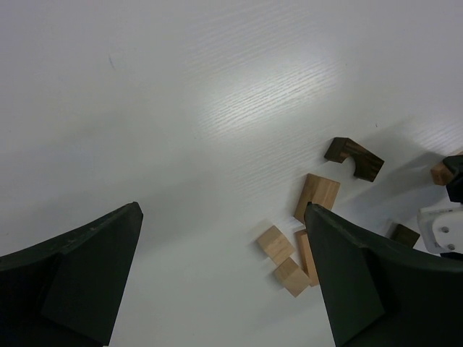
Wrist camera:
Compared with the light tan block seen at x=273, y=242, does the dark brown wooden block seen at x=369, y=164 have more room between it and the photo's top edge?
No.
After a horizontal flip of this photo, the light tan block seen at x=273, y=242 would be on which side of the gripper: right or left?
Left.
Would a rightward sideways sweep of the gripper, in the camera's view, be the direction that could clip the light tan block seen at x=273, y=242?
Yes.
